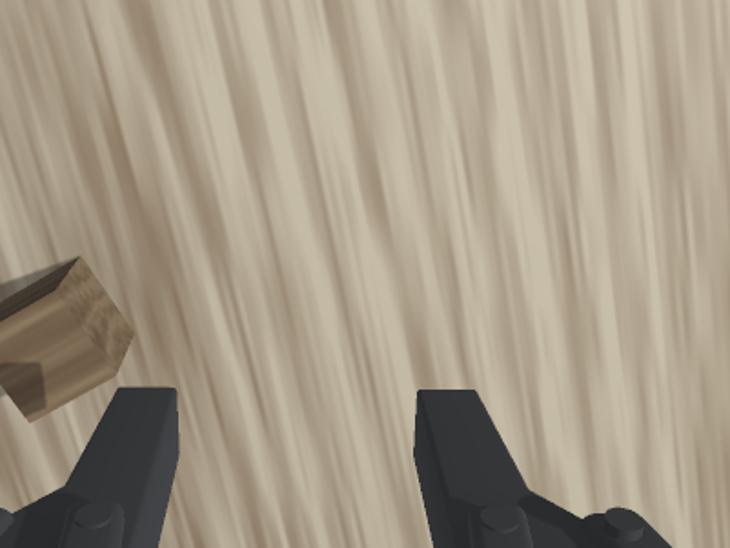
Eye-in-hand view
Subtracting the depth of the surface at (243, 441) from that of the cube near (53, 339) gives -4.7 centimeters.
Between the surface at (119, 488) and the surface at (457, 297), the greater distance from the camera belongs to the surface at (457, 297).
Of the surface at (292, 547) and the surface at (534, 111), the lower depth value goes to the surface at (534, 111).
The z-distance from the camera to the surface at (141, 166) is 24.6 centimeters.
